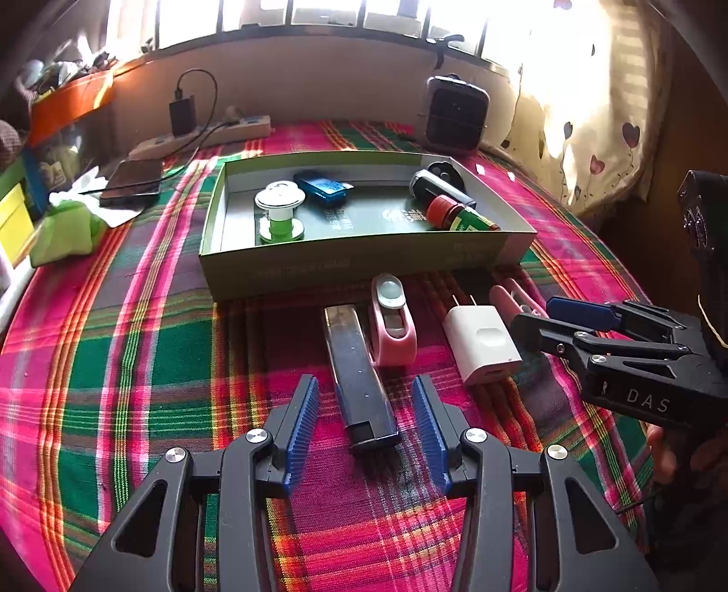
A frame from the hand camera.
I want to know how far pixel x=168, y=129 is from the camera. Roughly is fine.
About 15 inches.
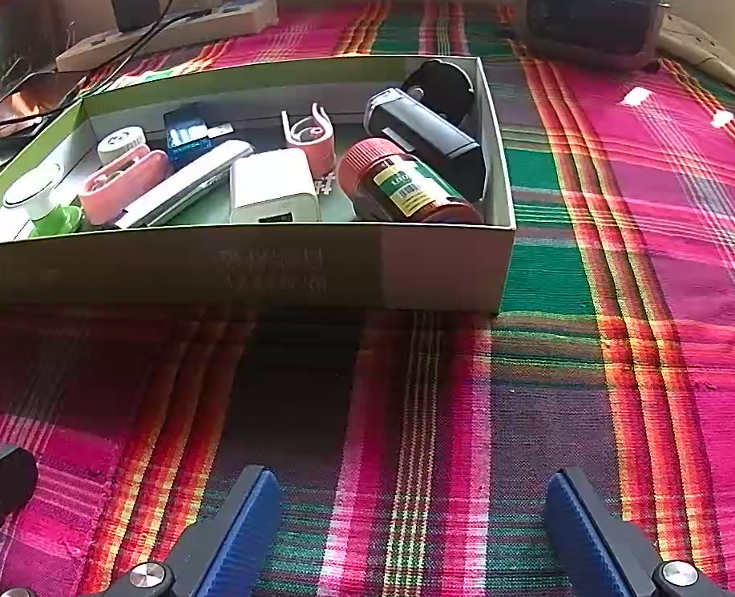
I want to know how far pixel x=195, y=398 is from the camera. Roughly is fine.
About 6 inches.
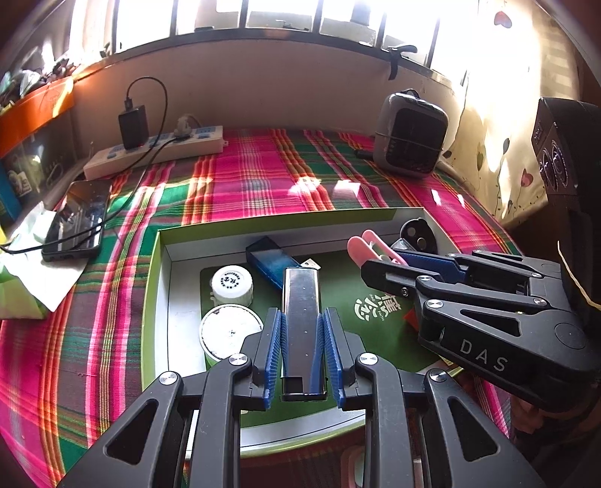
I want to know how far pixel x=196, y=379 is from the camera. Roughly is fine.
About 3 inches.
